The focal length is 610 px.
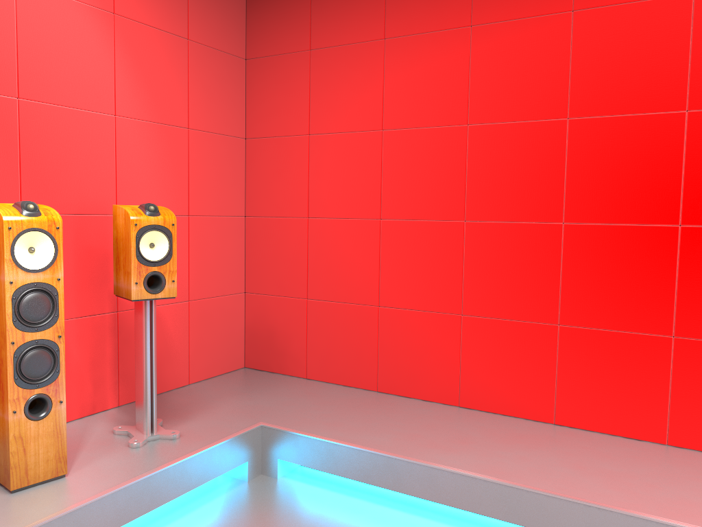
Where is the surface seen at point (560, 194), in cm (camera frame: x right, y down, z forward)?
(102, -33, 295)

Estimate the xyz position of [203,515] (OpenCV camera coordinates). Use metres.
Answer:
(-0.62, 1.06, 2.56)

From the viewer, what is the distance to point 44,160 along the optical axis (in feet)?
9.04

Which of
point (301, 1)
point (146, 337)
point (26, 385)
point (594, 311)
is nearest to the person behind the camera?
point (26, 385)

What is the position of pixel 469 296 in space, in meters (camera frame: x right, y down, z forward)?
(0.63, 0.17, 3.21)

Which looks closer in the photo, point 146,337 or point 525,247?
point 146,337

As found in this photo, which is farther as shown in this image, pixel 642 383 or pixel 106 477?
pixel 642 383

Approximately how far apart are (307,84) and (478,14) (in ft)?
3.57

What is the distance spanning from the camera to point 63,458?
2.32m

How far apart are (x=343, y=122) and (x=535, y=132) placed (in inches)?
44.1

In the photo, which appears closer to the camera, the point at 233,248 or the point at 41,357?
the point at 41,357

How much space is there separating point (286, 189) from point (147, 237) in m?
1.30

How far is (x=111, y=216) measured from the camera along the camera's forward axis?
10.1 feet

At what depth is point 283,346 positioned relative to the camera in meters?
3.87

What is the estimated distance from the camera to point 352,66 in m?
3.49

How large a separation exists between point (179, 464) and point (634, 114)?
251 cm

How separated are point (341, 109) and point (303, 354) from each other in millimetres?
1504

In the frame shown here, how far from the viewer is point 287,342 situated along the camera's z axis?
385 cm

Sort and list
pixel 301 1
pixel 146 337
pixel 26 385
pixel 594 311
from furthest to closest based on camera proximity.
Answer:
pixel 301 1 > pixel 594 311 > pixel 146 337 > pixel 26 385

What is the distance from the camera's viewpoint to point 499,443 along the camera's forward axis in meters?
2.76

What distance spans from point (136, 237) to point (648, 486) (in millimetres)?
2286

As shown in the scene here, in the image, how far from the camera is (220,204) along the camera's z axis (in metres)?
3.76

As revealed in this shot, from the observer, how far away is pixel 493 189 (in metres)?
3.12
